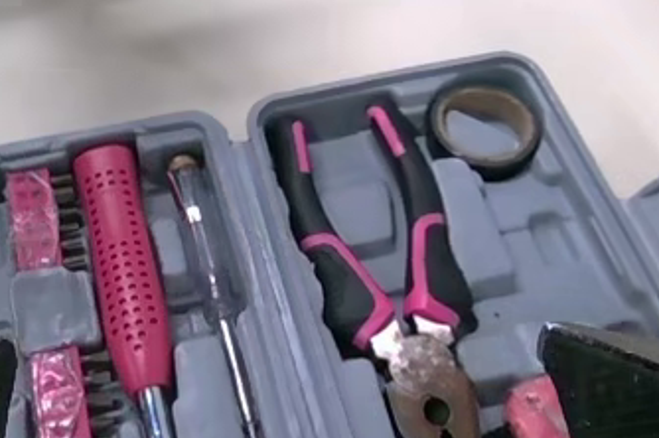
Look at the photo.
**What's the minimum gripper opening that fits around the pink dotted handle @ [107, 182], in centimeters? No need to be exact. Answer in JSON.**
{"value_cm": 2}

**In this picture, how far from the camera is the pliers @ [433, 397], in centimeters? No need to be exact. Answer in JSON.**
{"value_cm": 24}

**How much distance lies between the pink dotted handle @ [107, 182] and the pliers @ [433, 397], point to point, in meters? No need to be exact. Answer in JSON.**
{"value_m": 0.14}

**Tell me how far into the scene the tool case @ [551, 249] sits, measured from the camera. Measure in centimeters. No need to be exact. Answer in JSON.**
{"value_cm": 27}

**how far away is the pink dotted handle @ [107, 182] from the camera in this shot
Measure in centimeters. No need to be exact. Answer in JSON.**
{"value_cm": 29}

